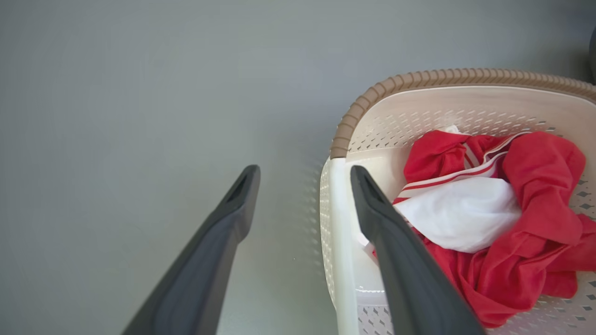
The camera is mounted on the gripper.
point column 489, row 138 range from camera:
22.0 cm
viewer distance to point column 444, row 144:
21.6 cm
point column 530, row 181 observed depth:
17.0 cm
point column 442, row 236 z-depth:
18.7 cm
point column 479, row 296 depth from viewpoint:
16.7 cm
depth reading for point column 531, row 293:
15.5 cm
